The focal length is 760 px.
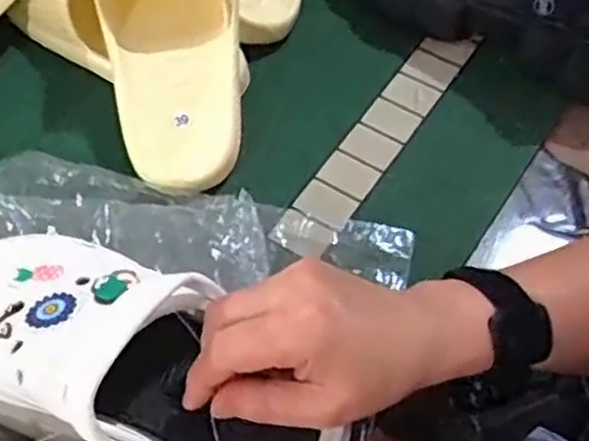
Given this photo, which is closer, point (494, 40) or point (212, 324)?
point (212, 324)

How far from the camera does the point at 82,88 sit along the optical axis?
583mm

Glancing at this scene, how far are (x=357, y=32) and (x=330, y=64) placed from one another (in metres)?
0.037

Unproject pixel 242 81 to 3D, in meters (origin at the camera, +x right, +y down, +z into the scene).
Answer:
(-0.039, -0.103, 0.562)

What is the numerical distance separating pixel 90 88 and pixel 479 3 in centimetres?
29.9

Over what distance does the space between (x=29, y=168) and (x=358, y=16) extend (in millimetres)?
292

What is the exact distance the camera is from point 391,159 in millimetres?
559

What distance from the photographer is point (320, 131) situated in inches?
26.33

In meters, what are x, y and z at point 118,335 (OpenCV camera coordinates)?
(-0.086, 0.056, 0.363)

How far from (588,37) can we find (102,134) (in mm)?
355

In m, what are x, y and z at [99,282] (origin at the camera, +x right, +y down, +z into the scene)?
(-0.105, 0.034, 0.403)

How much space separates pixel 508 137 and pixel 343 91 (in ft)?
0.500

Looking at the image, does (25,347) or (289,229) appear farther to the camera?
(289,229)

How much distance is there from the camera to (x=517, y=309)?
0.391m

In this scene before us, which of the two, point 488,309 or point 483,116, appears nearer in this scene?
point 488,309

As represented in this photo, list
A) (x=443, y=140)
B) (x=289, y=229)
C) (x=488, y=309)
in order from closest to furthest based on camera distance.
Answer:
(x=488, y=309)
(x=289, y=229)
(x=443, y=140)

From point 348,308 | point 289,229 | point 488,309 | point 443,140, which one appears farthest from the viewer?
point 443,140

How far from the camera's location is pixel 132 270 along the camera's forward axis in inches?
16.36

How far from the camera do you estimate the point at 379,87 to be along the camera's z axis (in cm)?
63.0

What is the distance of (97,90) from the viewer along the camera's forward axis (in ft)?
1.897

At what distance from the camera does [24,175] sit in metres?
0.528

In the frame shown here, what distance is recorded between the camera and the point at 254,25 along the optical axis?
1.946 ft

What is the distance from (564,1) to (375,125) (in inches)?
6.07
